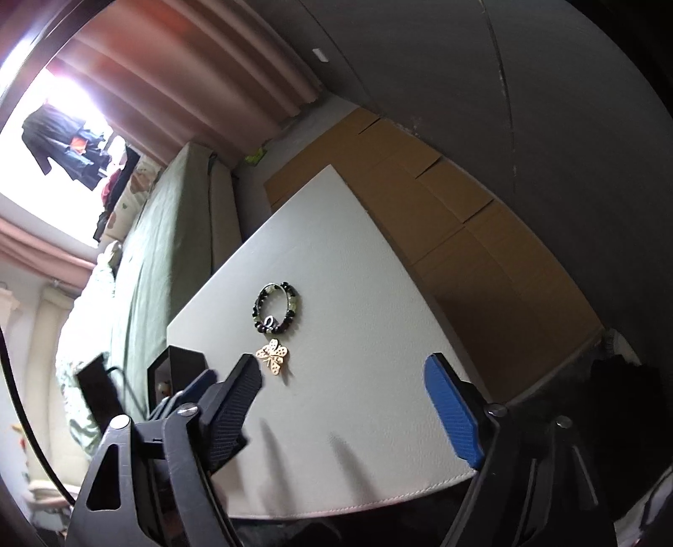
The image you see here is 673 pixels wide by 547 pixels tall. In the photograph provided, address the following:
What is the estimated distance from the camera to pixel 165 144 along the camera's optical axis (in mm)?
1109

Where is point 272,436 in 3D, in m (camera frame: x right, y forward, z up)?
(-0.066, 0.221, -0.144)

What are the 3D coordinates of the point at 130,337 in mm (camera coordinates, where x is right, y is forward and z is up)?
(-633, 591, -144)

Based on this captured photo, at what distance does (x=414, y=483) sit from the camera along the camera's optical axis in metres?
0.141

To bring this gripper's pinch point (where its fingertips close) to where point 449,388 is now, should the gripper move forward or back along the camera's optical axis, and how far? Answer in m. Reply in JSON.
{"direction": "back", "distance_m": 0.045}

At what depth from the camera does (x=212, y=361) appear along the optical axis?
0.311 m

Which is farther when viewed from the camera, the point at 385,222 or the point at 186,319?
the point at 385,222

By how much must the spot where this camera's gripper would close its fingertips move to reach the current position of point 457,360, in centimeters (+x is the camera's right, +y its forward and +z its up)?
(7.8, 3.0, -1.1)

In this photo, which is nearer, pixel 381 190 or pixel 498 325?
pixel 498 325

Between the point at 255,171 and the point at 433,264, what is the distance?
1225 millimetres

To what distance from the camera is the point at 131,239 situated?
3.734ft

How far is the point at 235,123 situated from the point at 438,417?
5.217 ft

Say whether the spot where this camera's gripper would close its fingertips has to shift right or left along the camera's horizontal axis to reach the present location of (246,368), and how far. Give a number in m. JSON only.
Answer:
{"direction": "left", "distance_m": 0.039}

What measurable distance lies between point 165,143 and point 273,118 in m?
0.679

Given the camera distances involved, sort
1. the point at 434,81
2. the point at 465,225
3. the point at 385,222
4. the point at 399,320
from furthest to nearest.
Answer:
the point at 385,222 > the point at 465,225 > the point at 434,81 > the point at 399,320

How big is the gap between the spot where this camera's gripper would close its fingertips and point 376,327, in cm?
7.9

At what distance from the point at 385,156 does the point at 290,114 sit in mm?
825

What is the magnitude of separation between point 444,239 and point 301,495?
2.099 feet

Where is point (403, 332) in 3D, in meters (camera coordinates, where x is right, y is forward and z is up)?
(0.048, 0.189, -0.031)

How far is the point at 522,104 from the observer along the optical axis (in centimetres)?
25.3

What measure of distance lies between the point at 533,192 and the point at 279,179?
1.109m

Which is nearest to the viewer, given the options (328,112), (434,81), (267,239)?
(267,239)

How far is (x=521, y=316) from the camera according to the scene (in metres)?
0.480

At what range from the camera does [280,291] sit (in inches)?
10.95

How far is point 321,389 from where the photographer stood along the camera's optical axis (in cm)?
21.2

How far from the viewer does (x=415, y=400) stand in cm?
16.6

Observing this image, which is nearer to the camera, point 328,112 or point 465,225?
point 465,225
